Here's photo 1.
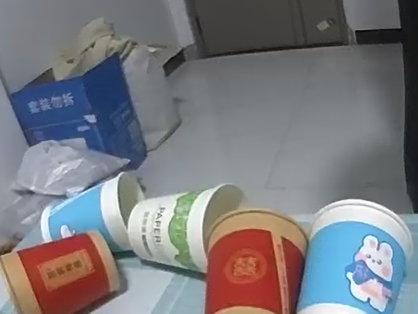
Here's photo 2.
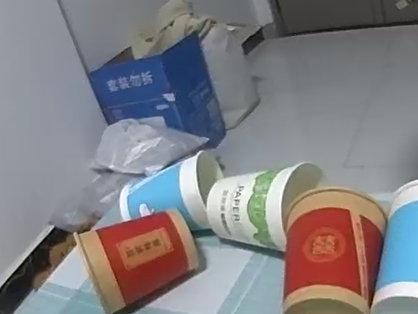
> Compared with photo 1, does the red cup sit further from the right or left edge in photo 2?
Left.
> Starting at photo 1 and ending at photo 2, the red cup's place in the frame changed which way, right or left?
Right.
